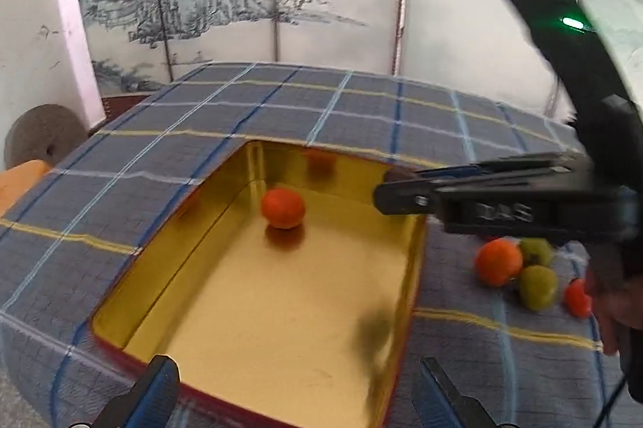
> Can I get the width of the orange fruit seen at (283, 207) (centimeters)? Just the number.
3.9
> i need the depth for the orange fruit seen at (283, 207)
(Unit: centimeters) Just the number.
28.8
